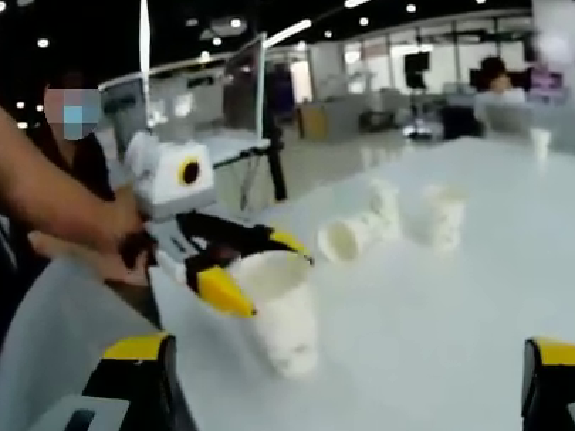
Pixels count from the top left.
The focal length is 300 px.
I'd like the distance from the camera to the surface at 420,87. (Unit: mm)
4074mm.

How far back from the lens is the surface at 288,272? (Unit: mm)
Roughly 275mm.

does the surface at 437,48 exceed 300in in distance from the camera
No.

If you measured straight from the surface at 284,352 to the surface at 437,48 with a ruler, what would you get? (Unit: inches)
Just about 241in.

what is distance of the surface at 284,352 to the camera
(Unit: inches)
That's 10in.

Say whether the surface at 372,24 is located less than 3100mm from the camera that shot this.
No.

